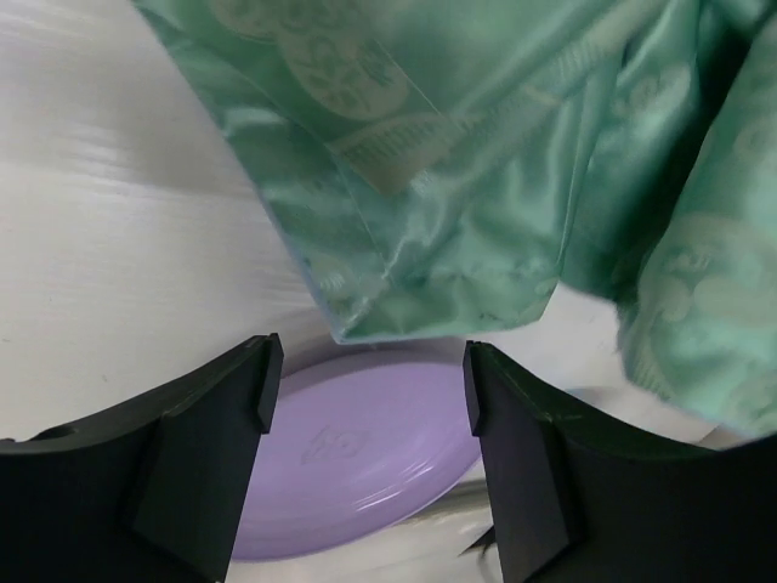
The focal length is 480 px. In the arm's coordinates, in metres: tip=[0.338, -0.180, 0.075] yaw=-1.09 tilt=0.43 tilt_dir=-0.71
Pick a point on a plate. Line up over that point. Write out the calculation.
Plate: at (370, 440)
Where the gripper would land: (326, 266)
Gap right in the image ≈ 0.021 m
Gap up in the image ≈ -0.162 m
Image right, in the arm's axes = (cos(yaw), sin(yaw)) = (cos(-1.09), sin(-1.09)) = (0.462, -0.887)
Image up, in the arm's axes = (-sin(yaw), cos(yaw)) = (0.887, 0.462)
Move = gap right × image right + gap up × image up = 0.021 × (0.462, -0.887) + (-0.162) × (0.887, 0.462) = (-0.134, -0.093) m
Goal = tip + move = (0.338, -0.180) + (-0.134, -0.093) = (0.204, -0.273) m
Distance to move = √((-0.134)² + (-0.093)²) = 0.163 m
Lined up before the move (within 0.02 m)? 0.163 ≥ 0.02, so no
